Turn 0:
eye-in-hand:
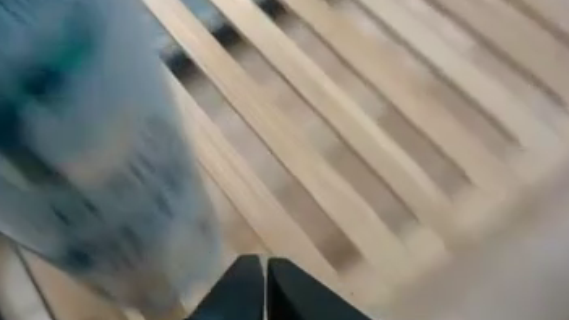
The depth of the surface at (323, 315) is 3.0 inches.
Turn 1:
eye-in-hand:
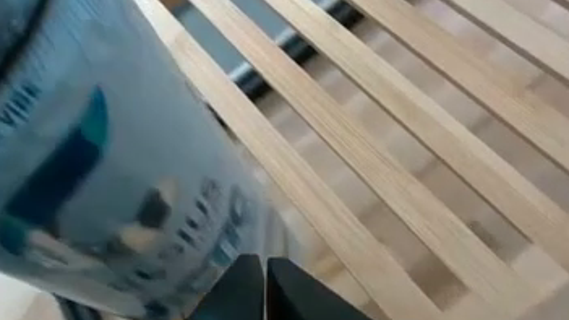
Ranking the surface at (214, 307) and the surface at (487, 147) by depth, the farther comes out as the surface at (487, 147).
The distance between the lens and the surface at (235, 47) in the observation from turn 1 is 10.1 inches.
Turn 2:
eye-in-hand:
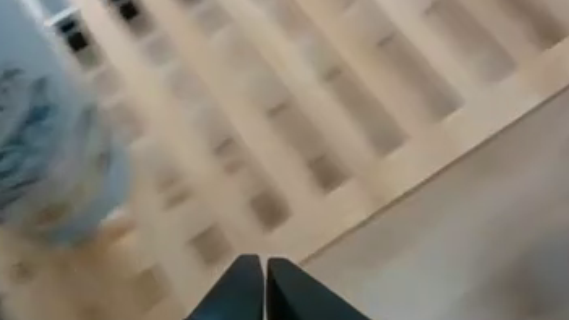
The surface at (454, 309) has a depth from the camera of 14.0 inches.
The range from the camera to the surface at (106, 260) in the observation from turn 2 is 7.7 inches.
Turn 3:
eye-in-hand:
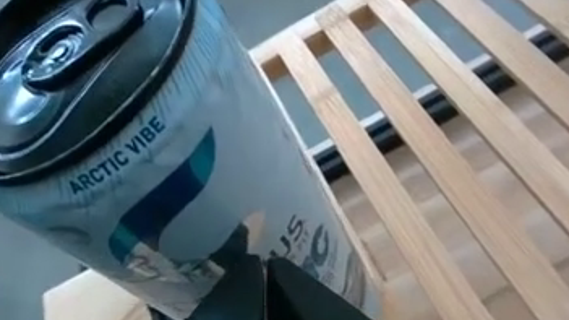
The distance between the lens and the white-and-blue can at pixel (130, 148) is 3.5 inches.
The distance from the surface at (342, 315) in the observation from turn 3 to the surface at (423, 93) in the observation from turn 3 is 9.5 inches.
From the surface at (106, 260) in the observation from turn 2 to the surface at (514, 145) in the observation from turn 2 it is 12.2 inches.
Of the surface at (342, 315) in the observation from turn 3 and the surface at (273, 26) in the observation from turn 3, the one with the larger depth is the surface at (273, 26) in the observation from turn 3.
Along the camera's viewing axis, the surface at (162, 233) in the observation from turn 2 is 7.8 inches out.
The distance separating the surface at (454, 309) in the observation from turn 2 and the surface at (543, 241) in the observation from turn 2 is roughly 3.0 inches.
